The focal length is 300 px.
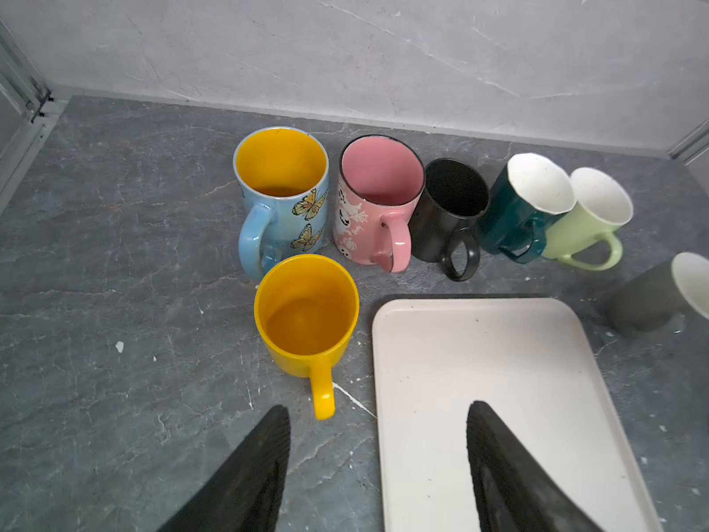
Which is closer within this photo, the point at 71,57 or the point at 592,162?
the point at 71,57

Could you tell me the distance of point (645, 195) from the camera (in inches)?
19.83

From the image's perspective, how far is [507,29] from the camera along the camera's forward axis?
1.307 ft

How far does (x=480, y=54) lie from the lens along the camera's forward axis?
0.426 m

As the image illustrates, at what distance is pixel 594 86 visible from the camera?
1.545 feet

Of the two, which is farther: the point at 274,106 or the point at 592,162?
the point at 592,162

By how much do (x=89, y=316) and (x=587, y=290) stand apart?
23.33 inches

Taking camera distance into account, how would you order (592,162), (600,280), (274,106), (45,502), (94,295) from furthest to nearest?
(592,162)
(274,106)
(600,280)
(94,295)
(45,502)

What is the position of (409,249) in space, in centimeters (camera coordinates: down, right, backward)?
(-1.5, 5.1, -26.7)

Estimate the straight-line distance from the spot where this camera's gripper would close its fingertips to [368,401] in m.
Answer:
0.225

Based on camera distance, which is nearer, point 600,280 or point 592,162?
point 600,280

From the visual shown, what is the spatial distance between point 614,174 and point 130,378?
77.8 cm

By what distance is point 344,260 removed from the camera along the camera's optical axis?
0.371 metres

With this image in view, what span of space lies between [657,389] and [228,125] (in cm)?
66.0

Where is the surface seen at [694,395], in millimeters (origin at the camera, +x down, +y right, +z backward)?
(154, 433, -348)

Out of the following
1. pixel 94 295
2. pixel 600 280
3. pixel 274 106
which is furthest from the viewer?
pixel 274 106

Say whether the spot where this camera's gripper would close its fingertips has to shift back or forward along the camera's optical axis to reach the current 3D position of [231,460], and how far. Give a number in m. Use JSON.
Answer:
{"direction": "back", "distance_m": 0.021}

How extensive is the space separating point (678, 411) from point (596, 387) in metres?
0.116

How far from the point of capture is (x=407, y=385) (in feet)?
1.029

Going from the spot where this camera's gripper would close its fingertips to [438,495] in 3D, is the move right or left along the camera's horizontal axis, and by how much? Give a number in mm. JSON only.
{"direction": "right", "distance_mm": 71}

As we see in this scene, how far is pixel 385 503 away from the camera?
26.6 centimetres

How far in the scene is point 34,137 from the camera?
0.411 meters

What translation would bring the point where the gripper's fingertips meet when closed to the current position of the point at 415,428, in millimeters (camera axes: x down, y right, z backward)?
(103, 54, -201)

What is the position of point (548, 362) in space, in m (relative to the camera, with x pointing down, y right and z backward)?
(0.107, 0.233, -0.341)

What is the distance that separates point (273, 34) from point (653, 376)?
652mm

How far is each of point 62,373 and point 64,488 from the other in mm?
86

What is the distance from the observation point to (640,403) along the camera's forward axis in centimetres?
33.6
